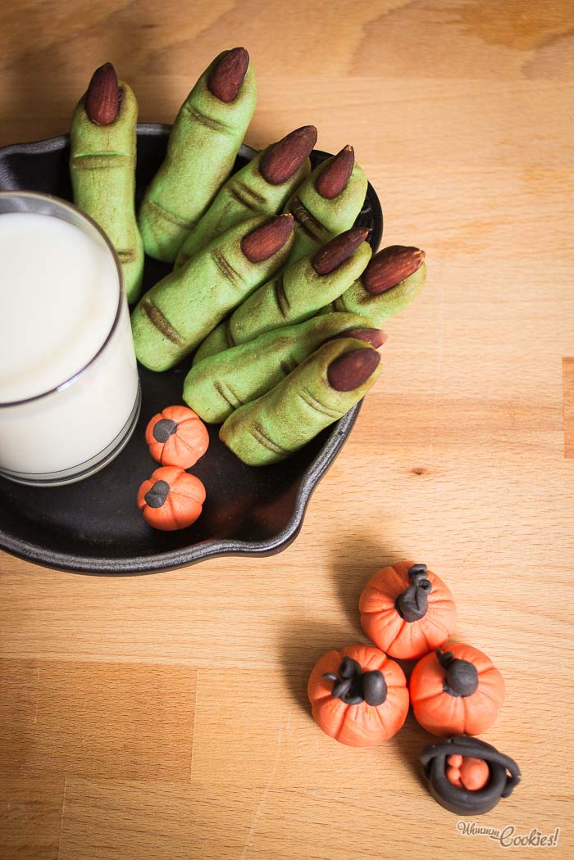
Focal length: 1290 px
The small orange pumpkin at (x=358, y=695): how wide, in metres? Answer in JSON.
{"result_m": 0.036}
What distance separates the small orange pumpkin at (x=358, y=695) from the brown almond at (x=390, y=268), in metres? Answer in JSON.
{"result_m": 0.152}
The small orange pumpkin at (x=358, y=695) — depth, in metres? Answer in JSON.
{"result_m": 0.457}
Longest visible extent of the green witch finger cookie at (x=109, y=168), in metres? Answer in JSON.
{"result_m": 0.082}
